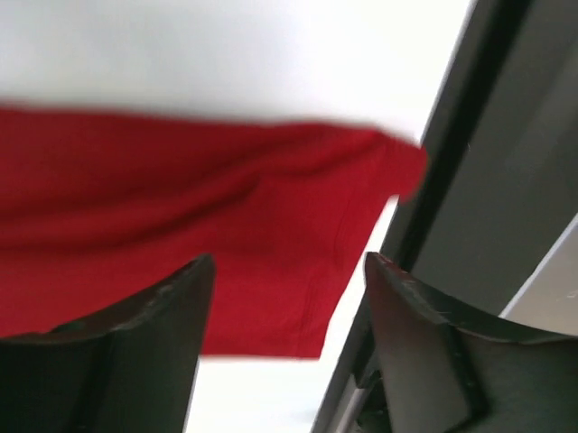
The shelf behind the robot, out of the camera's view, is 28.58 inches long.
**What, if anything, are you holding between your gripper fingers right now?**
The gripper is open and isn't holding anything.

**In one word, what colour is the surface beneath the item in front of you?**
White

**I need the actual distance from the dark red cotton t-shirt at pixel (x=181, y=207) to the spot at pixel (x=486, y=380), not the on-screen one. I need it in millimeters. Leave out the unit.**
199

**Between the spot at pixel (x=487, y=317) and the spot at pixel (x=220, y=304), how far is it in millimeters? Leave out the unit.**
238

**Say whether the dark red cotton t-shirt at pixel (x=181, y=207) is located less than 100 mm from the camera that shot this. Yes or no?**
No.

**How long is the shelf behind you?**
28.58 inches

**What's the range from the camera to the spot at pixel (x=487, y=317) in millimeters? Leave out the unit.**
79

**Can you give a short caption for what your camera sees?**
A piece of red fabric lies on a white surface beside a dark edge, with open black gripper fingers in front.

